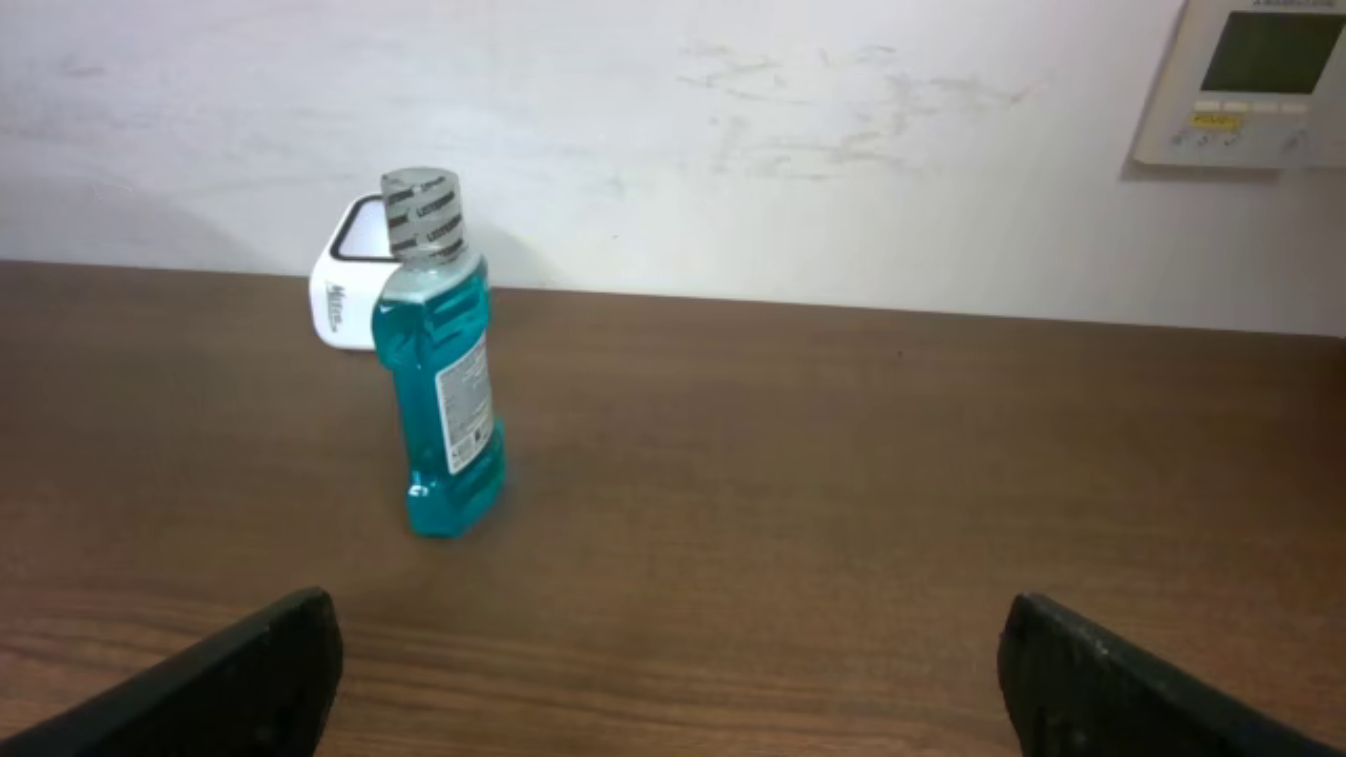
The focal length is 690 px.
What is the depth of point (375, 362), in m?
0.508
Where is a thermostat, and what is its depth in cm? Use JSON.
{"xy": [1246, 104], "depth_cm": 51.5}
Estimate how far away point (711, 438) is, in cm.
43.5
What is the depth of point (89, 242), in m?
0.650
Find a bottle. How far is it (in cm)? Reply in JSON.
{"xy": [432, 312], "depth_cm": 28.7}
